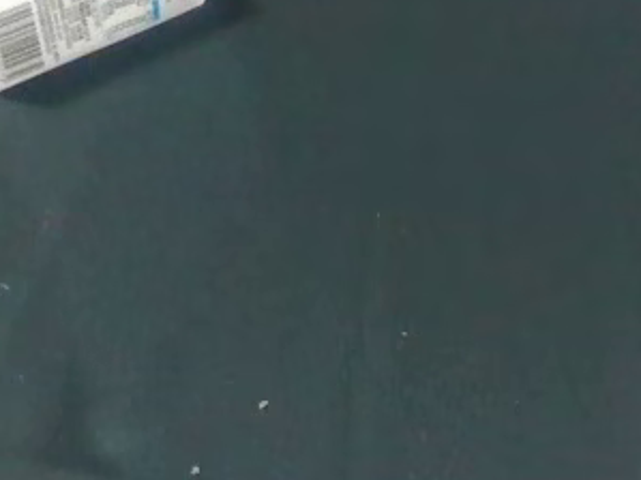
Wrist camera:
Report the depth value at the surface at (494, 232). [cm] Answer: The surface at (494, 232) sits about 45.8 cm away.
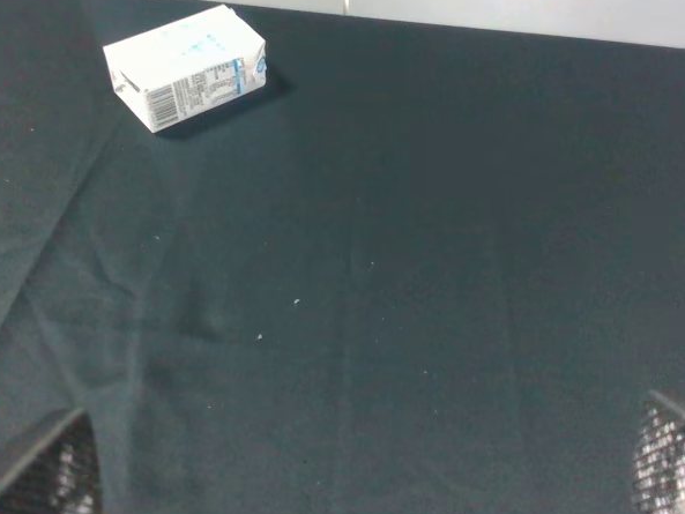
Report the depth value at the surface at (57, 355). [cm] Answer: The surface at (57, 355) sits about 37.9 cm away.
